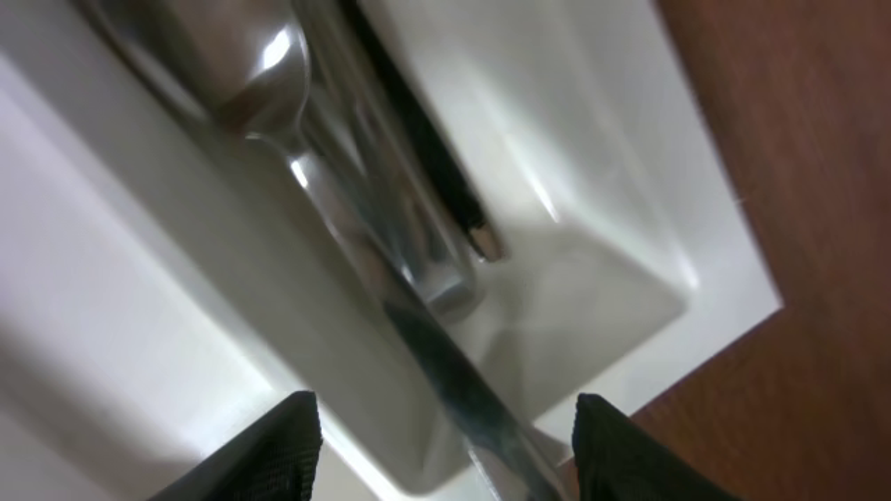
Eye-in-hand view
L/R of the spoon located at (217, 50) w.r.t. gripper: left
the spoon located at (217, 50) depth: 10.5 centimeters
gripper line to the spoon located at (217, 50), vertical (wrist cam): 7.0 centimeters up
